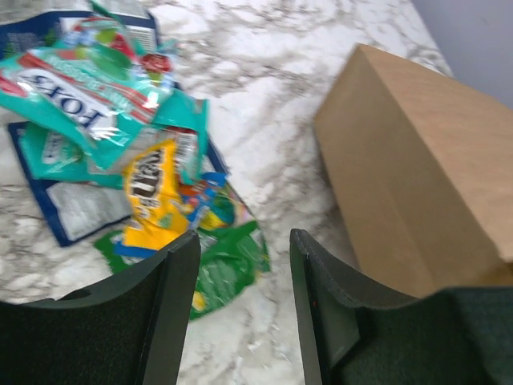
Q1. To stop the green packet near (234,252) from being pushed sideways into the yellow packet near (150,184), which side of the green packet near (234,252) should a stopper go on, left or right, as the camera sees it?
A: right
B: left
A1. B

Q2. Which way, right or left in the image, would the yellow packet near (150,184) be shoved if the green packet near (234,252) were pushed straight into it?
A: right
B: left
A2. B

